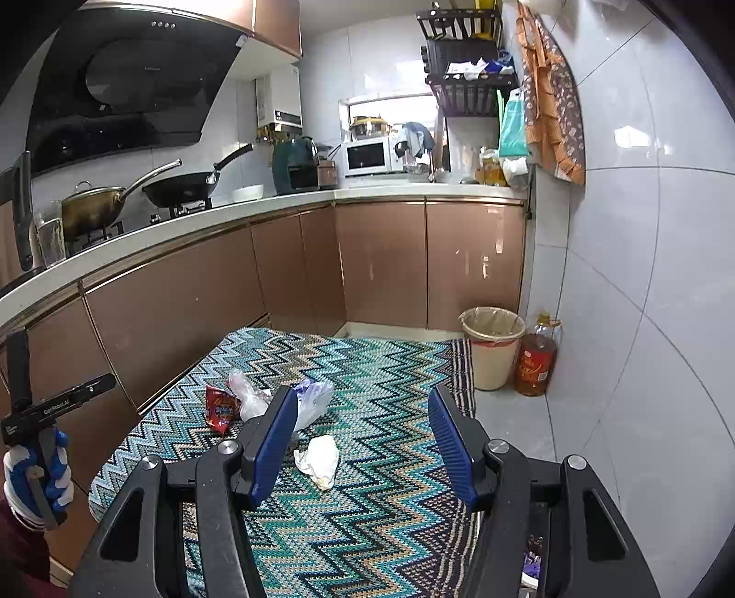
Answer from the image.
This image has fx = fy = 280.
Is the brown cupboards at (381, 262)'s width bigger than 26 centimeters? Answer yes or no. yes
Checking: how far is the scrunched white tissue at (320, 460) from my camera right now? 33.5 centimeters
